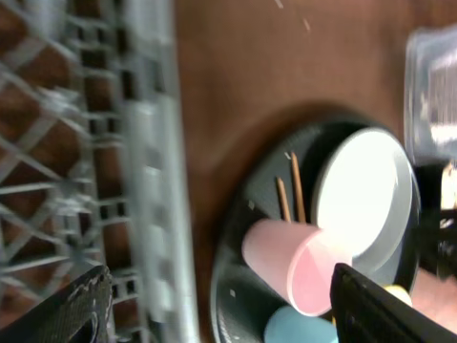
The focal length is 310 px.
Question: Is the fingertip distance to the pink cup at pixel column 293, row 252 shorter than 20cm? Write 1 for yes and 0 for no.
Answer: 1

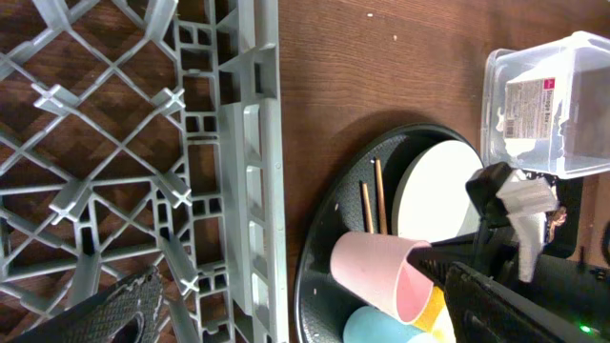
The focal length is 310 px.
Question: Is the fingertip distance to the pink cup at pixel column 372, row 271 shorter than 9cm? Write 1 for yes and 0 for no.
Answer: 0

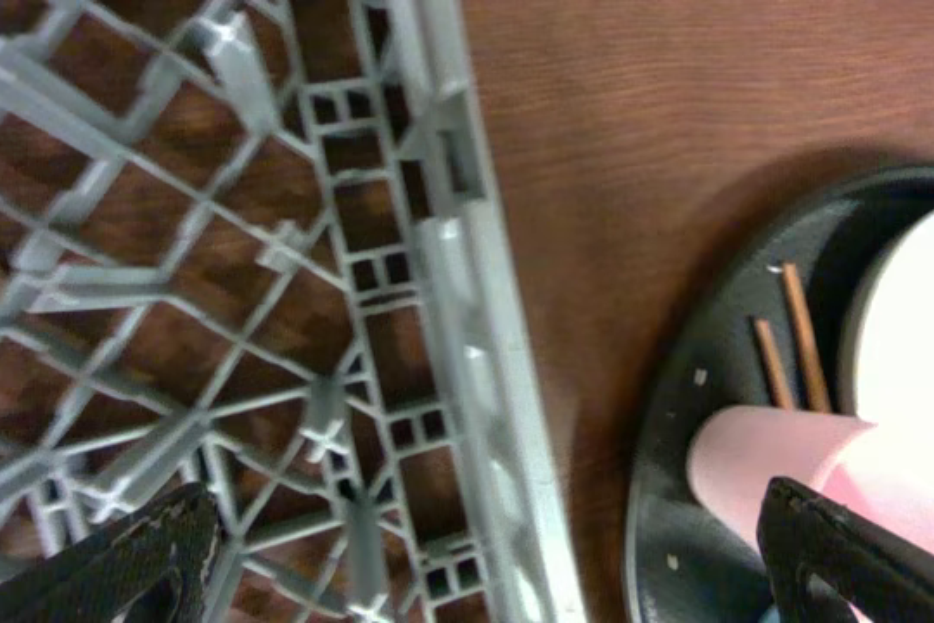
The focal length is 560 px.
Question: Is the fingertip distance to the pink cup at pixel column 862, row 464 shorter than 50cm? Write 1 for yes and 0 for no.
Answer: 1

